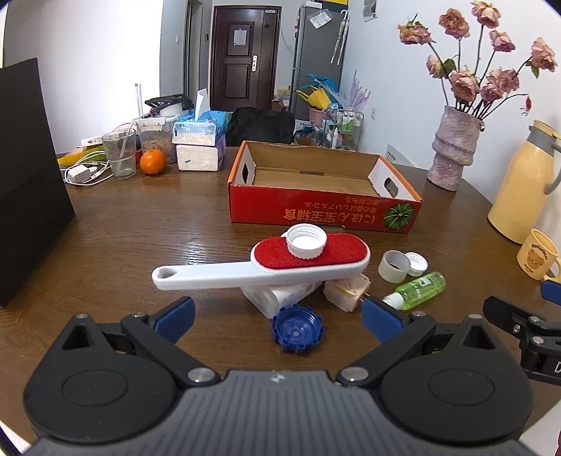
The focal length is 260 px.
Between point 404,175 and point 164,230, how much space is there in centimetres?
65.3

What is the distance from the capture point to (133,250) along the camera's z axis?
353 millimetres

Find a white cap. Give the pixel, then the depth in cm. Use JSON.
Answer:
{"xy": [307, 242], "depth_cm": 26.7}

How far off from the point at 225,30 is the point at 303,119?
2547 mm

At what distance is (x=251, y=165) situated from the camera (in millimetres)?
561

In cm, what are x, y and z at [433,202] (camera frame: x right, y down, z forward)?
(39.0, -8.1, 57.6)

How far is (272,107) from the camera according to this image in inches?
168.42

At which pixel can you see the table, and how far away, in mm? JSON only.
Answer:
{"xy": [123, 225], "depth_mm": 400}

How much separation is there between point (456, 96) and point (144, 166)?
799mm

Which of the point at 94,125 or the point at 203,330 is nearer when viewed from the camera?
the point at 203,330

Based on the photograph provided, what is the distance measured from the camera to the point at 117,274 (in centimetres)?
31.1

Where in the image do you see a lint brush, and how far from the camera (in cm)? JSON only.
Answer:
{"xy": [259, 268], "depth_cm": 26.0}

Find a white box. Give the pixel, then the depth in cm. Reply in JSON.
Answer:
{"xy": [281, 296], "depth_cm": 26.7}

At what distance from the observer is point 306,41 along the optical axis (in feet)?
7.88

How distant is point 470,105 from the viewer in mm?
498

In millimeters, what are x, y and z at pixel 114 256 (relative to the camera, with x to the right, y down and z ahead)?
(-247, 34, 338)

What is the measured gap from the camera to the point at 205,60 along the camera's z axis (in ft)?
11.86

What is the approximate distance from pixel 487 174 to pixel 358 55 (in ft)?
6.58

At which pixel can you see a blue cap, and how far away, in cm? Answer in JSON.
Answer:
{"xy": [297, 328], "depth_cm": 26.4}

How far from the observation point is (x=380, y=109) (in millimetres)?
1695

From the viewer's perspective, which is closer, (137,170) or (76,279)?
(76,279)

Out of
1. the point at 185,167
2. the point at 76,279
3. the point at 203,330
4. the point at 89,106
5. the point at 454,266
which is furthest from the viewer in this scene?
the point at 89,106
